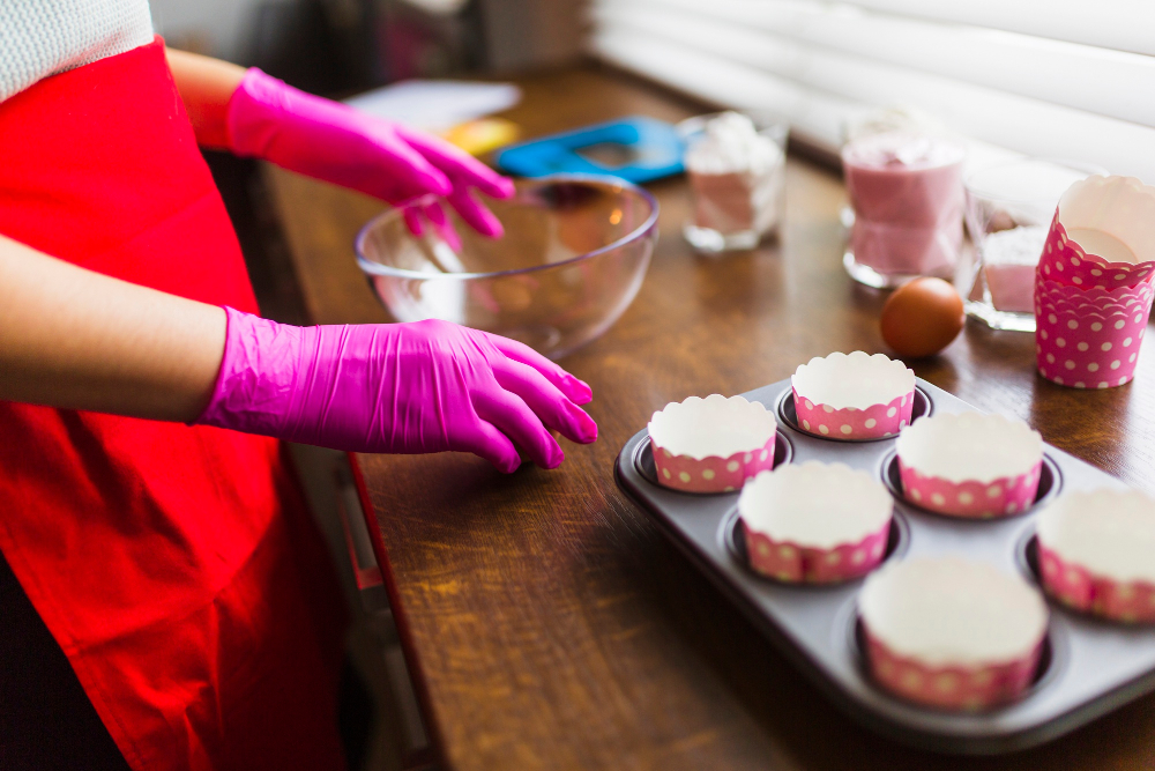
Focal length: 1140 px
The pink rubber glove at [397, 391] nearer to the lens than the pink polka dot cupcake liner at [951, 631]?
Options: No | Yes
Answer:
No
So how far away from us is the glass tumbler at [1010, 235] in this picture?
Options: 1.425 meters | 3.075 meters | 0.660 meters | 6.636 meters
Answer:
0.660 meters
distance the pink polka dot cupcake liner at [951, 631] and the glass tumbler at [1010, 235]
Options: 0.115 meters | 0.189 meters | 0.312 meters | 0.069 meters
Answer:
0.312 meters
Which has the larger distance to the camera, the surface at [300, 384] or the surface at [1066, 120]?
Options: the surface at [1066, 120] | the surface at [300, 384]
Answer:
the surface at [1066, 120]
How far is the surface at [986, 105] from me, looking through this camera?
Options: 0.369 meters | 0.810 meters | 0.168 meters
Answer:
0.810 meters
